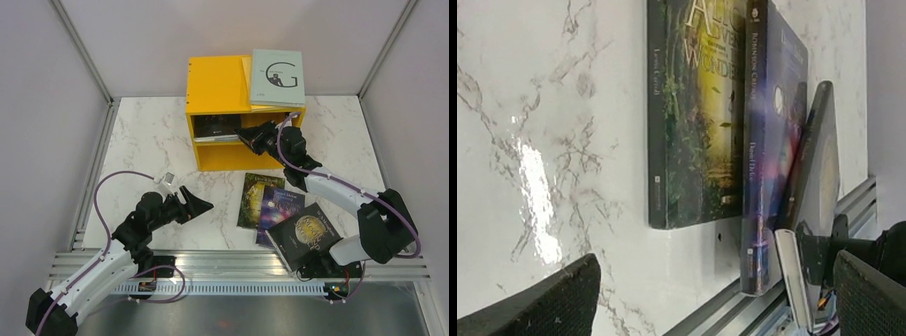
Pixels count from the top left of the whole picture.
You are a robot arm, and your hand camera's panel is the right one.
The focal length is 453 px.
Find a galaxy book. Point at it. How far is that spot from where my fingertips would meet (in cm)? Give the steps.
Where the fingertips would meet: at (713, 263), depth ≈ 14.9 cm
Galaxy book: at (763, 147), depth ≈ 32.8 cm
Ahead = object depth − fingertip depth = 32.8 − 14.9 = 17.9 cm
Right of the fingertips ≈ 3.4 cm
Down from the fingertips ≈ -6.1 cm
Straight-line distance = √(ahead² + right² + down²) = √(17.9² + 3.4² + (-6.1)²) = 19.2 cm
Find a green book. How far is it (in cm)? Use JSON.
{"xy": [701, 78], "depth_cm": 30.5}
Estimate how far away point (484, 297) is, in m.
0.200
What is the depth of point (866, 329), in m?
0.114
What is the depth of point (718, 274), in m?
0.370
